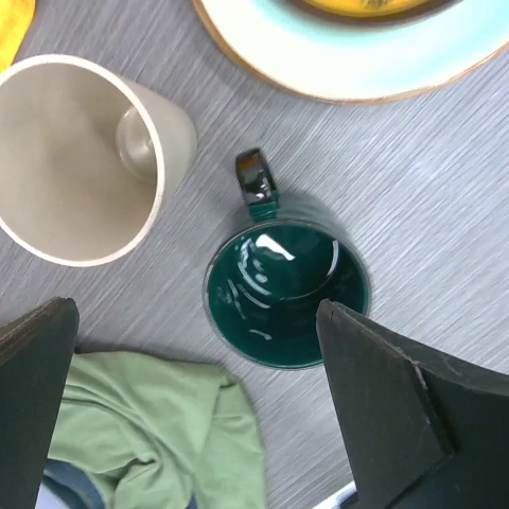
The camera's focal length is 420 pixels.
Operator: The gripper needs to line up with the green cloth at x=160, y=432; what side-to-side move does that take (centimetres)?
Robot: It's 3.3 centimetres to the left.
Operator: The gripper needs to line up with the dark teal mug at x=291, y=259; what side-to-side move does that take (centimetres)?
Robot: It's 6.4 centimetres to the right.
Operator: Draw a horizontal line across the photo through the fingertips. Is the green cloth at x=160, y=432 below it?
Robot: Yes.
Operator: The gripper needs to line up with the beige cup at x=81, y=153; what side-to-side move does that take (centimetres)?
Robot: It's 7.0 centimetres to the left.
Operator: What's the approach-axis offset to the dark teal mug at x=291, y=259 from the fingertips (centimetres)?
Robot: Close to 10.3 centimetres.
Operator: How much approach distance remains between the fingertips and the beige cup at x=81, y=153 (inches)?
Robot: Approximately 5.0 inches.
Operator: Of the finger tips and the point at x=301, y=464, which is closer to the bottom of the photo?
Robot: The point at x=301, y=464 is nearer the bottom of the photo than the finger tips.
